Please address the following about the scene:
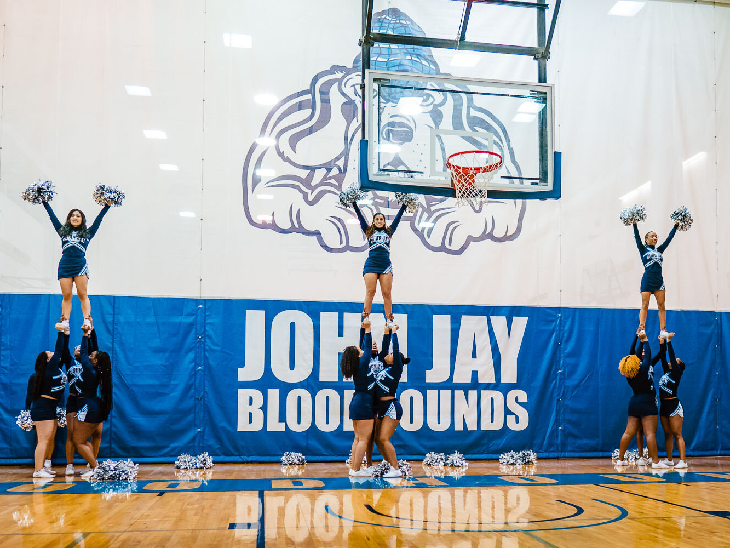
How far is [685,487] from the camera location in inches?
298

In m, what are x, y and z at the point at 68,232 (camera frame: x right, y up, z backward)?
(-3.86, 0.54, -8.66)

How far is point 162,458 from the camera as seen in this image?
9866 millimetres

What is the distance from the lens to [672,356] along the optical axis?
9579 millimetres

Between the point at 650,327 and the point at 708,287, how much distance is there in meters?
1.40

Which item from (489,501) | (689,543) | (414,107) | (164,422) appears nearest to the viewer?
(689,543)

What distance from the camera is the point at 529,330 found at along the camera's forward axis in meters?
11.0

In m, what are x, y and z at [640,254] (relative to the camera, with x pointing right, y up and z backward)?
(4.52, 0.32, -10.69)

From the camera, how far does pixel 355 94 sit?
11.0m

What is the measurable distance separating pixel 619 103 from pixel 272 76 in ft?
20.1

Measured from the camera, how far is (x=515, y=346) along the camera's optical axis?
35.9 ft

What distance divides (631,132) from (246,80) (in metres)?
6.78

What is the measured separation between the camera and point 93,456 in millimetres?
8692

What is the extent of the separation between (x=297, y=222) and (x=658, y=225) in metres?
6.31

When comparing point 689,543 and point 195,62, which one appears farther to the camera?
point 195,62

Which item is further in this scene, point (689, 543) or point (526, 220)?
point (526, 220)

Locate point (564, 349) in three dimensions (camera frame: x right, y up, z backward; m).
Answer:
(3.38, -1.29, -11.08)

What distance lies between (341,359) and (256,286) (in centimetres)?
239

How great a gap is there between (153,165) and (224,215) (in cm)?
133

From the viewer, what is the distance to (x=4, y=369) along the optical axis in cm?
972

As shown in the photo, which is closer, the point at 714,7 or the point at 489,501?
the point at 489,501

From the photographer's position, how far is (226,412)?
10126 mm

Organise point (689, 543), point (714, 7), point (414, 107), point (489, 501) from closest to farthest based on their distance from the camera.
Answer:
point (689, 543), point (489, 501), point (414, 107), point (714, 7)
